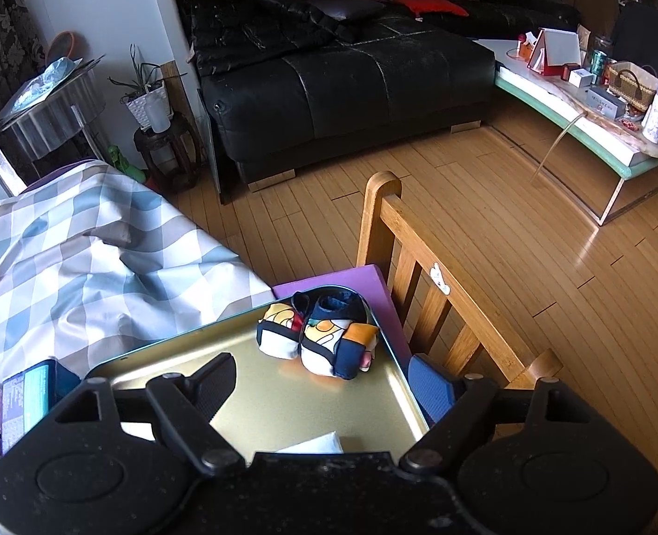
- estimated depth of the low table @ (595, 121): 73.1 cm
- camera range to the black sofa @ (339, 84): 88.6 cm
- z offset the purple board @ (374, 283) from the wooden chair @ (432, 270): 7.2 cm
- estimated depth of the tray @ (269, 409): 26.8 cm
- which nearer the spot at (396, 444) or the spot at (592, 190): The spot at (396, 444)
